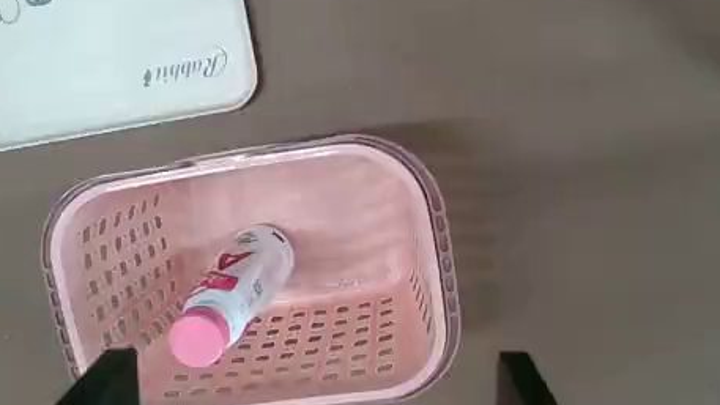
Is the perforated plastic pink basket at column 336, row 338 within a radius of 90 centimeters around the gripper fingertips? Yes.
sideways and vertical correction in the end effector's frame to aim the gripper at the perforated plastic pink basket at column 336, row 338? Left by 1.4 centimeters, down by 15.4 centimeters.
